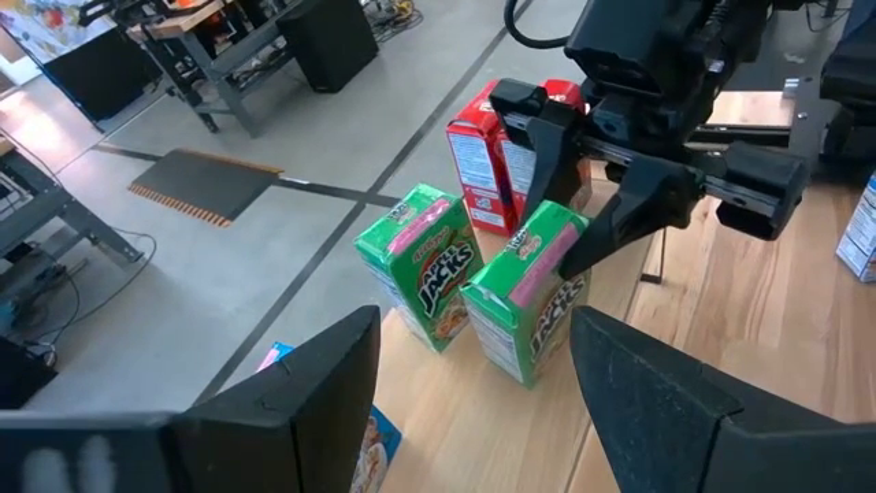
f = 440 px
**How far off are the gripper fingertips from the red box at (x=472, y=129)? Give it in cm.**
Close to 27.1 cm.

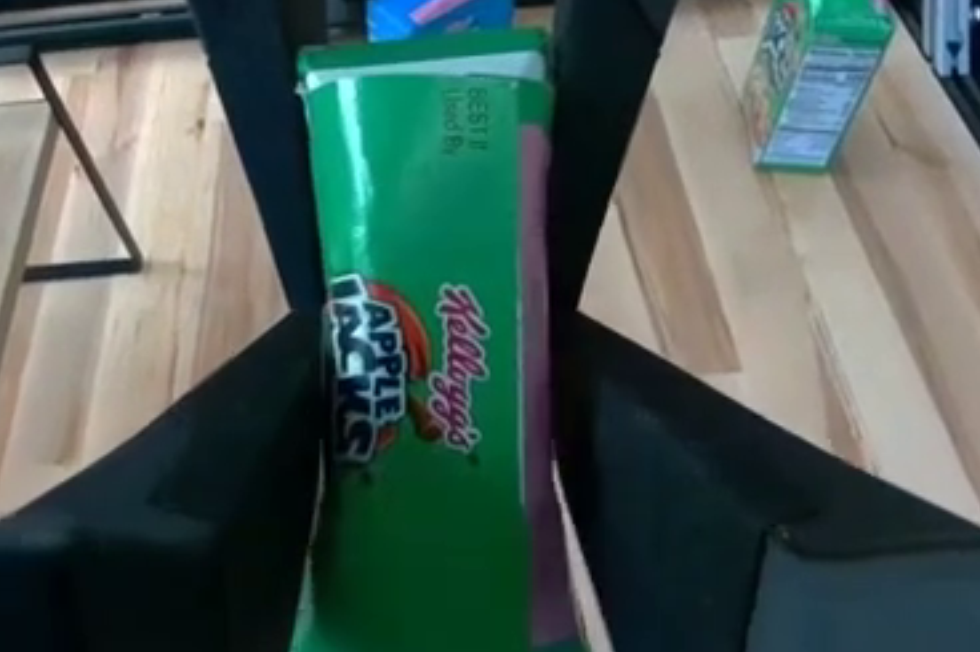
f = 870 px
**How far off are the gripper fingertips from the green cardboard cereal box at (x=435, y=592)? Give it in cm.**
Close to 3.2 cm.

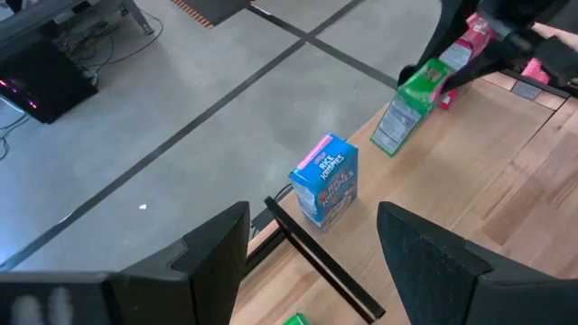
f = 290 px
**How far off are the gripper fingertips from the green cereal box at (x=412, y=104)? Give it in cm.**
Close to 26.0 cm.

